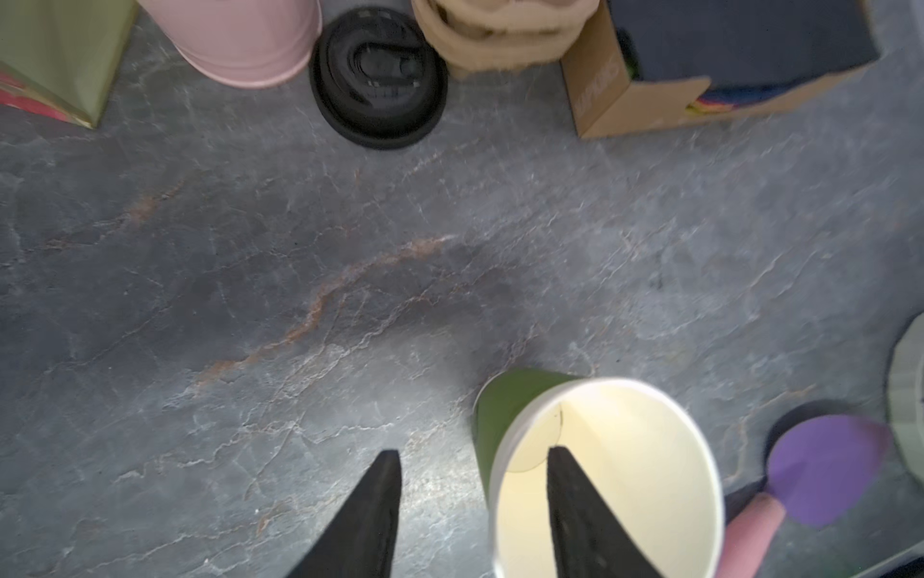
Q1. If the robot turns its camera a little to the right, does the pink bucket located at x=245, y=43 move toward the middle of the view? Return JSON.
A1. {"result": "no"}

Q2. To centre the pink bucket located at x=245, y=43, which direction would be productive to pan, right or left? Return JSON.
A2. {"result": "left"}

